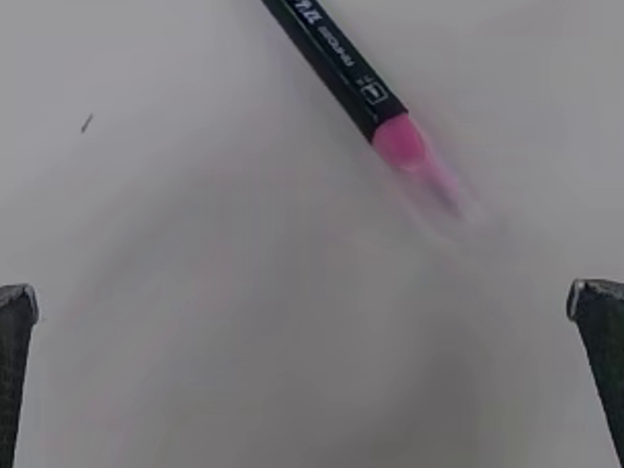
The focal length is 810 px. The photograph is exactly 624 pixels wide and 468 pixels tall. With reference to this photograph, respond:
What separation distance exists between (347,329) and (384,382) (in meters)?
0.013

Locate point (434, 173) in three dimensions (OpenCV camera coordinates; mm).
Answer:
(26, -13, 183)

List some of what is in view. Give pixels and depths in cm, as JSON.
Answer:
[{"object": "marker", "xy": [310, 23], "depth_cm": 18.6}]

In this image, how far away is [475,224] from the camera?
0.177 metres

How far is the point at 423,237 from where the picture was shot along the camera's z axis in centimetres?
17.5

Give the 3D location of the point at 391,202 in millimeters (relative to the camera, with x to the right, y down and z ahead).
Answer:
(16, -7, 179)

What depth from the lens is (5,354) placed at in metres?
0.087

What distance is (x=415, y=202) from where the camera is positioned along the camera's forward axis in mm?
179

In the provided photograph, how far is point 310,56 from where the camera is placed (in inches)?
7.33

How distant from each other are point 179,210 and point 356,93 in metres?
0.046

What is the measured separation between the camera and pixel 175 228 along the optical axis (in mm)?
169

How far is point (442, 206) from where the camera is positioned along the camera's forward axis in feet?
0.587

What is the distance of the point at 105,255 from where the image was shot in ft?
0.534
